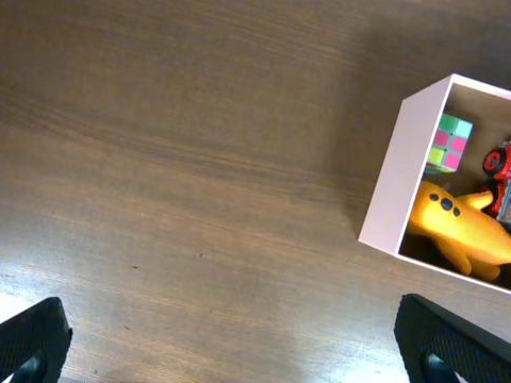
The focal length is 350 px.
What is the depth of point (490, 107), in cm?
36.5
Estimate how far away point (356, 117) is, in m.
0.435
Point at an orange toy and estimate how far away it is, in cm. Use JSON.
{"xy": [475, 244], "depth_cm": 36.6}
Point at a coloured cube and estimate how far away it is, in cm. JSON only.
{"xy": [451, 136], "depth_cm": 37.4}
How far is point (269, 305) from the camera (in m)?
0.435
